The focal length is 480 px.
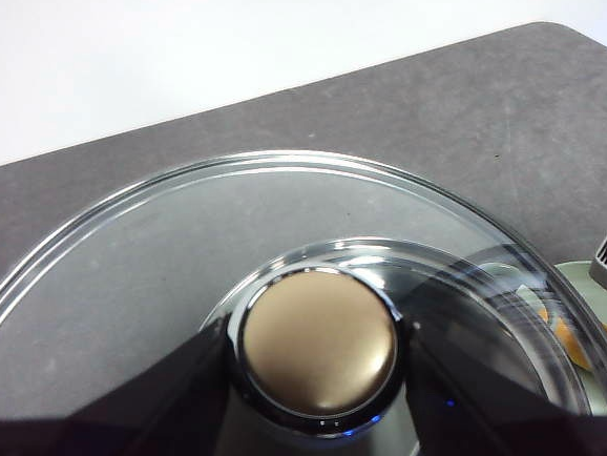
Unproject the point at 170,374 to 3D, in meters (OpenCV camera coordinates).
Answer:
(-0.026, 0.029, 0.095)

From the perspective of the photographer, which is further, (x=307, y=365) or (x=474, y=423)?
(x=307, y=365)

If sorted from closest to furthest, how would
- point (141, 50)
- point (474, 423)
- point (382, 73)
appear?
1. point (474, 423)
2. point (141, 50)
3. point (382, 73)

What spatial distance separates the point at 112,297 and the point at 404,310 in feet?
0.35

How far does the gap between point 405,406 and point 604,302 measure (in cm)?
44.5

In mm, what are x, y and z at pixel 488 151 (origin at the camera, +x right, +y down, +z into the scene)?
(256, -105, 655)

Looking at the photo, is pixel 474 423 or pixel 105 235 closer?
pixel 474 423

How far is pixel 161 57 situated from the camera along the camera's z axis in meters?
0.66

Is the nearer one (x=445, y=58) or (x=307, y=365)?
(x=307, y=365)

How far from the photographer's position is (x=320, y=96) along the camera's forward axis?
30.48 inches

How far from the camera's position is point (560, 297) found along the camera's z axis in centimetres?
16.6

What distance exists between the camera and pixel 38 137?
65.8 centimetres

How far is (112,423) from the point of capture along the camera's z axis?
7.4cm

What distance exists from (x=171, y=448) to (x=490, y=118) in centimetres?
72.3

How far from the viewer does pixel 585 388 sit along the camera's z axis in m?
0.15

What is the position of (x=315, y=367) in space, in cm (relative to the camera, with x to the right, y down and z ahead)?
(0.3, 3.0, 10.3)

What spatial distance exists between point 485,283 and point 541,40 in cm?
87.5

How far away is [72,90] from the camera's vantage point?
639 mm

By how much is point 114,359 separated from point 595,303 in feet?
1.55

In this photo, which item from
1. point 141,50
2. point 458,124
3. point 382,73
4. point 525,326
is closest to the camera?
point 525,326

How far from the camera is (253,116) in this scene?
0.74 m

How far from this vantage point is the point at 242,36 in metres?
0.69
